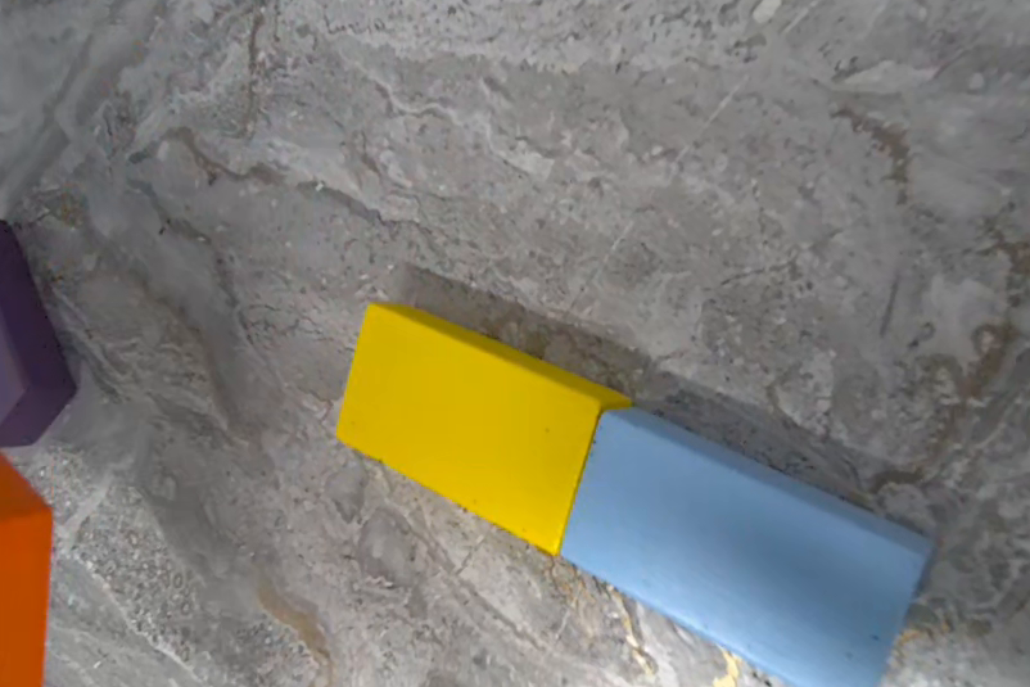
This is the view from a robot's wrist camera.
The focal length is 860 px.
the small light blue block near (717, 539) overall length: 6.0 cm
the small light blue block near (717, 539) breadth: 2.9 cm
range to the small light blue block near (717, 539): 15.0 cm
